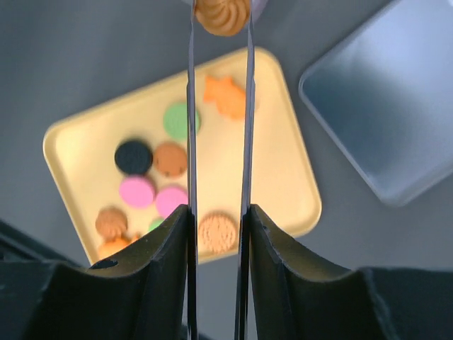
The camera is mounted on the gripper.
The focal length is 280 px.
Question: What width must the gripper clear to close on the black cookie at (132, 154) (m)?
Answer: ~0.046 m

Question: The orange swirl cookie at (217, 230): how wide (m)?
Answer: ~0.049 m

Question: What is the direct line distance between the yellow tray at (81, 143) and the orange swirl cookie at (217, 230) (m)?
Answer: ~0.205 m

Question: Give the depth of the orange swirl cookie at (217, 230) relative to the camera. Report lengths in m.
Answer: ~0.340 m

